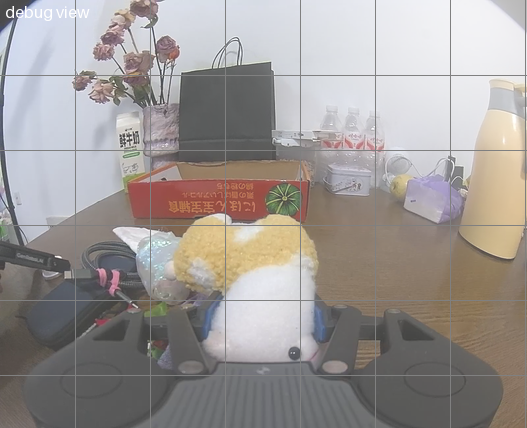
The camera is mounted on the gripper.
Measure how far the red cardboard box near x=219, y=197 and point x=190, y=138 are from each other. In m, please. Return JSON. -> {"result_m": 0.306}
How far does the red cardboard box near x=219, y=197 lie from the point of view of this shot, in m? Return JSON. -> {"result_m": 0.390}
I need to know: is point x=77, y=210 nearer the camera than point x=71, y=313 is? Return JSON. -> {"result": false}
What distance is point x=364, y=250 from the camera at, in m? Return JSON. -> {"result_m": 0.313}
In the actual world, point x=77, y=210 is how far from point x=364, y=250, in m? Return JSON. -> {"result_m": 1.158}
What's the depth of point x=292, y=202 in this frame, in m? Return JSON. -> {"result_m": 0.383}
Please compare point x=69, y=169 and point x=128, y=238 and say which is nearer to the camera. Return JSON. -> {"result": "point x=128, y=238"}
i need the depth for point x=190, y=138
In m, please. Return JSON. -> {"result_m": 0.588}
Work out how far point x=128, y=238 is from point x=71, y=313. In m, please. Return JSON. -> {"result_m": 0.132}
